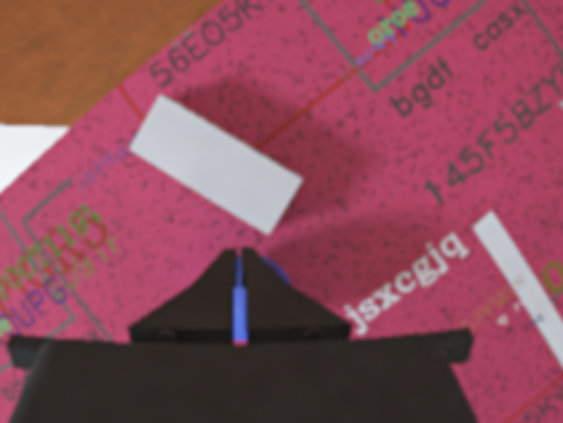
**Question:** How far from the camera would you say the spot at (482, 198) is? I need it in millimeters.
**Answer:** About 249 mm.

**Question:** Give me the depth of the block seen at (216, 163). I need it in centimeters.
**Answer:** About 23.2 cm.

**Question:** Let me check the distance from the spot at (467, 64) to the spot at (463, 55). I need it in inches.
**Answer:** About 0.2 in.

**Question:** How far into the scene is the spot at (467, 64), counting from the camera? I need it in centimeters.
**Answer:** About 23.8 cm.

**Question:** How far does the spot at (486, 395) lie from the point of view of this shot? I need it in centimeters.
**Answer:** About 26.7 cm.

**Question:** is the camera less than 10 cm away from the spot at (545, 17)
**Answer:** No.

